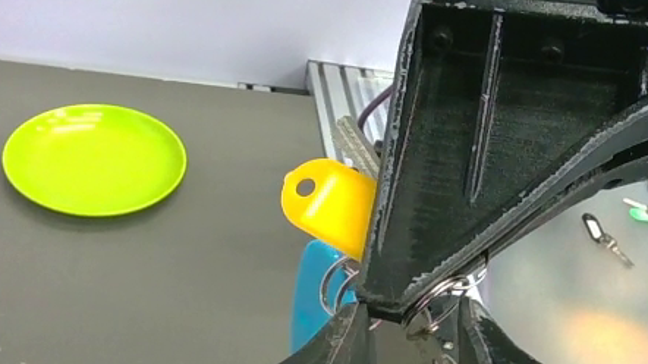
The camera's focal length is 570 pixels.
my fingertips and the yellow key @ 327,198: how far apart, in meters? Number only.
0.037
